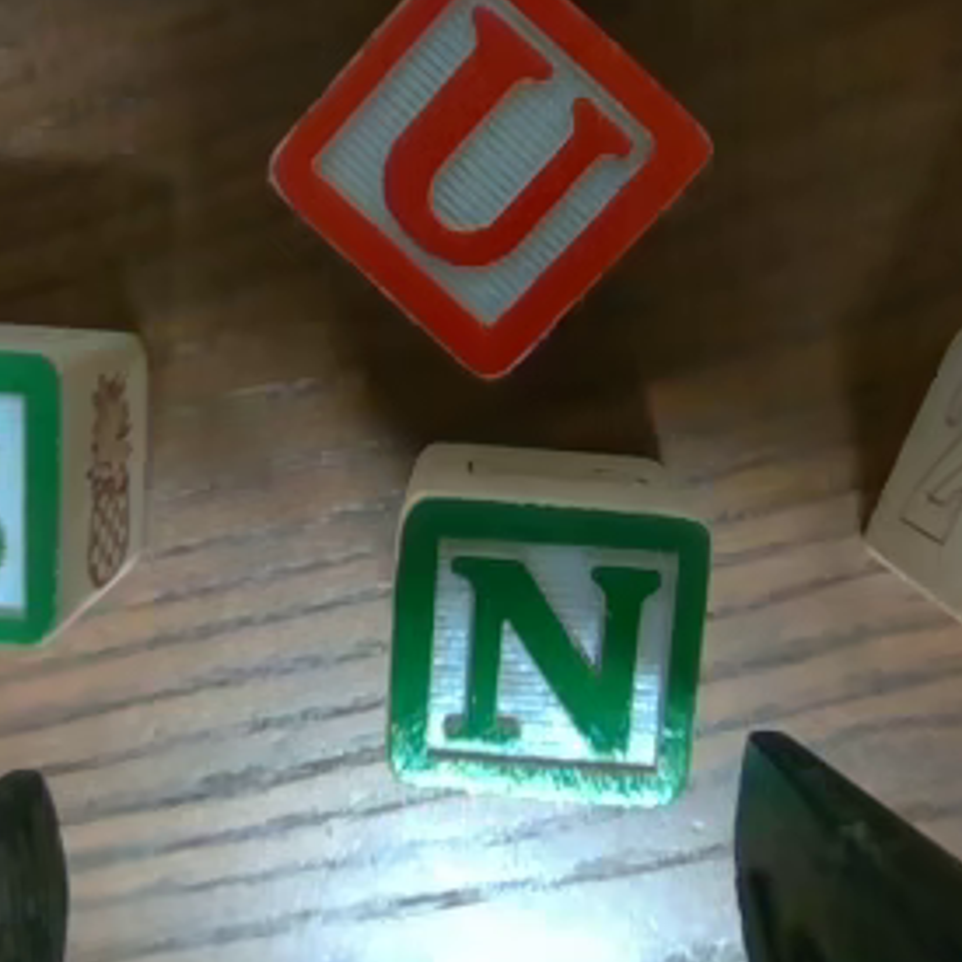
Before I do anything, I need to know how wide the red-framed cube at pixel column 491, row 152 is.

30 mm

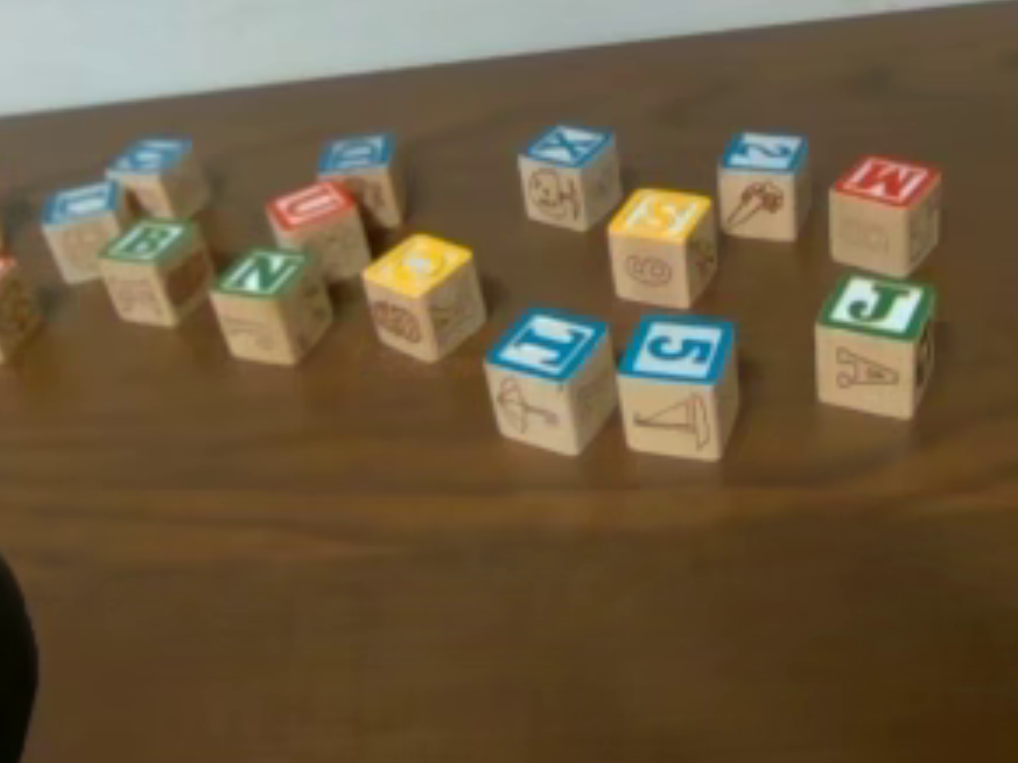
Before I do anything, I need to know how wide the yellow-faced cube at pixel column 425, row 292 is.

39 mm

